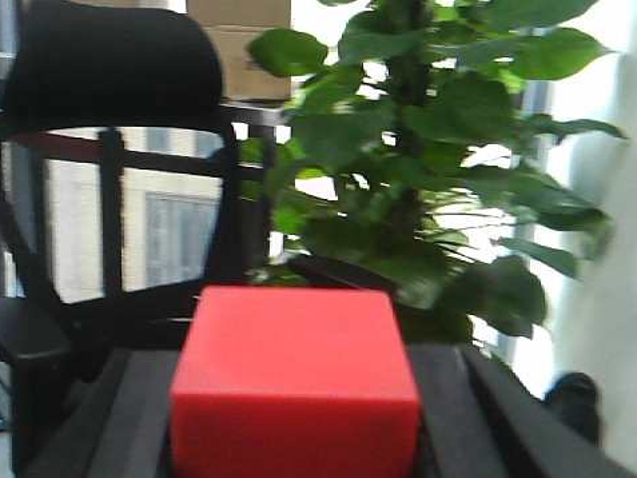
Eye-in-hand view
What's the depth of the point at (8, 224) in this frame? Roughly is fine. 105 cm
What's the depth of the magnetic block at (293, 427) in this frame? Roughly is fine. 9 cm
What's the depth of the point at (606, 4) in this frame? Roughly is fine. 154 cm
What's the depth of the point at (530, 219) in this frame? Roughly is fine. 146 cm
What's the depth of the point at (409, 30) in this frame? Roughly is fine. 140 cm
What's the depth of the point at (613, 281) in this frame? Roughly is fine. 137 cm
